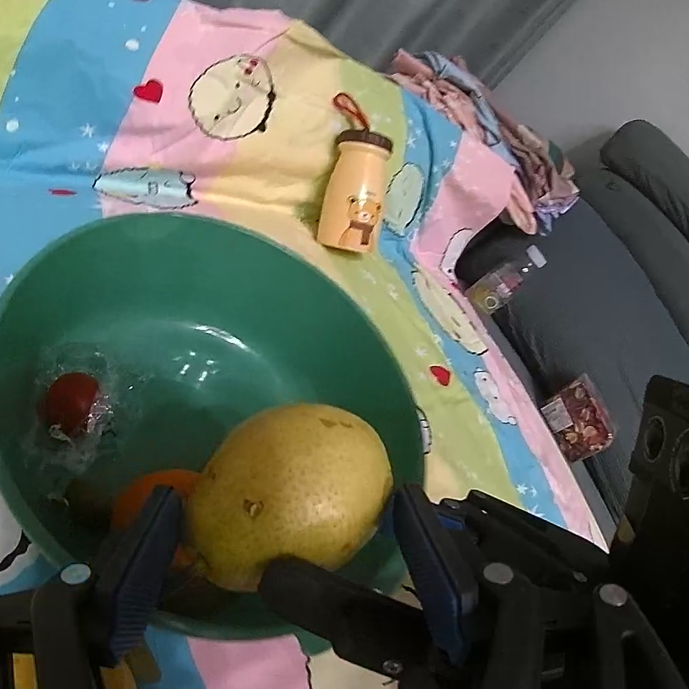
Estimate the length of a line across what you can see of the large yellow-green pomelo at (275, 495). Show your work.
Actual size ≈ 6.1 cm
Endpoints: (185, 520), (390, 465)
Apparent size = √((390 − 185)² + (520 − 465)²) = 212 px
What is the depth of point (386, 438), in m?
0.222
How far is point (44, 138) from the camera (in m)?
0.270
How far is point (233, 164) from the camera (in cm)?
37.5
